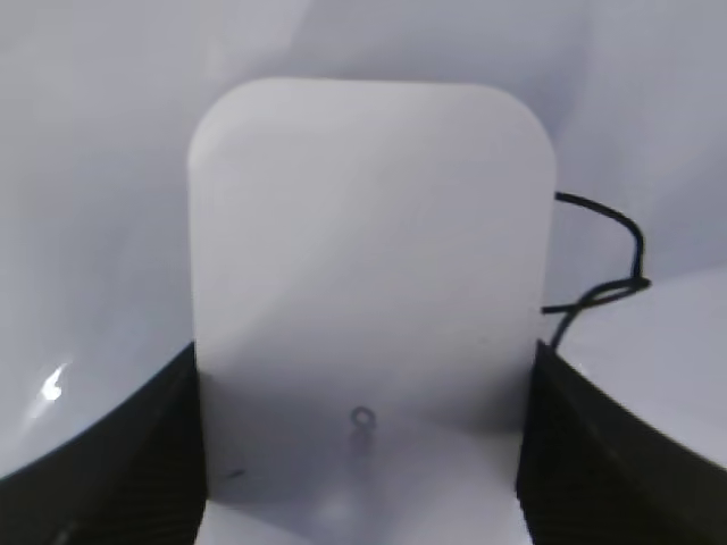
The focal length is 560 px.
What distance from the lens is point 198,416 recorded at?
10.0 cm

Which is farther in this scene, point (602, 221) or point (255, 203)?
point (602, 221)

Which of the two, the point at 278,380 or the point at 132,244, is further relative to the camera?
the point at 132,244

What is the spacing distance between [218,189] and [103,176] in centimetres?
6.5

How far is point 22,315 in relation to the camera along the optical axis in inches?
5.94

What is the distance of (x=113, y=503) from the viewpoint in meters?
0.07

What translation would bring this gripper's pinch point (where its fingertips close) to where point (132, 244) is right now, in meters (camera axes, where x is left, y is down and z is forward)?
(0.060, -0.027, 0.025)

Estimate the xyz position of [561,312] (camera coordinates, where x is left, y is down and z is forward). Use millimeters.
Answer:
(-53, 16, 151)

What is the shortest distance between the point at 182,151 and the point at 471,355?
0.288 ft

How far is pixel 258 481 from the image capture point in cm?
10.6

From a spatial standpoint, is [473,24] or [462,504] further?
[473,24]

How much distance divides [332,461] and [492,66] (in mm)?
97

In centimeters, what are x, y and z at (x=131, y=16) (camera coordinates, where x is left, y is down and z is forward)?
(5.5, -5.5, 13.1)

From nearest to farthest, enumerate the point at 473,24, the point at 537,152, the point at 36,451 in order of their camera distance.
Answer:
the point at 537,152
the point at 473,24
the point at 36,451

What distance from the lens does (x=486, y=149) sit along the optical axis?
0.09m

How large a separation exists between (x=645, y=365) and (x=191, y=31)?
0.15 metres

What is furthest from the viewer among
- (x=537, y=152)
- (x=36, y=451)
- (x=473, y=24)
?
(x=36, y=451)

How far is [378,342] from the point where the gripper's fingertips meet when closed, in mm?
24

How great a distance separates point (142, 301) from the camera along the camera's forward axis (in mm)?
150

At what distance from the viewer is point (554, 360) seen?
4.05 inches

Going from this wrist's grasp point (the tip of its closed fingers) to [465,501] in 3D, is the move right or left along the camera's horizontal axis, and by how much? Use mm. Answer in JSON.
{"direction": "right", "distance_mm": 20}

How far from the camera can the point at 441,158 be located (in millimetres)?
92

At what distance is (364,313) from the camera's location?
0.321 feet

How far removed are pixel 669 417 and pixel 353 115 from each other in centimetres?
13.1

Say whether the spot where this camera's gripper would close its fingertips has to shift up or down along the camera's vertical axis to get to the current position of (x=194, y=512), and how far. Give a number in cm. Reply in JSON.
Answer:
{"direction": "down", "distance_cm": 2.1}

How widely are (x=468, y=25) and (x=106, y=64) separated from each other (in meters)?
0.09

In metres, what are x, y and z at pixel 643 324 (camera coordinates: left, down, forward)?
(-0.075, 0.020, 0.151)
